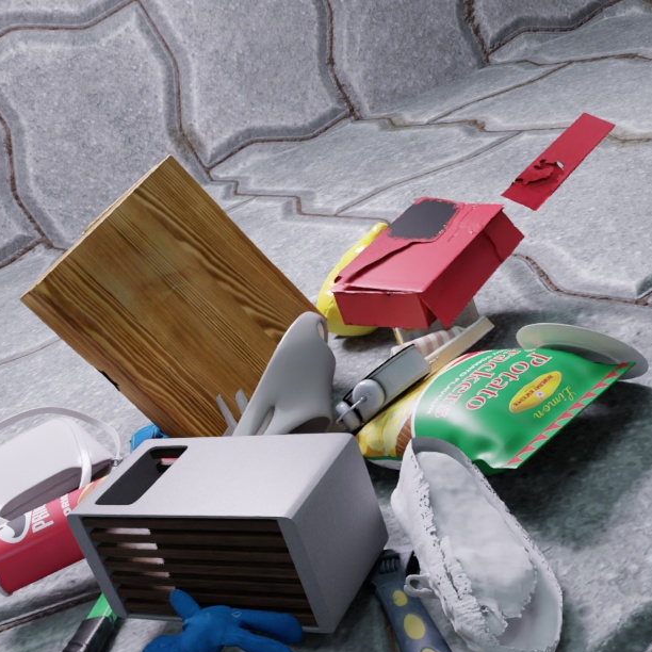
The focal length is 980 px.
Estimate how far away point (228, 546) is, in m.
0.78
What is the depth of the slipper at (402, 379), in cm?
111.8
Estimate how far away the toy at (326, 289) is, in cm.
133.5
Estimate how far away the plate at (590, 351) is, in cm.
98.5
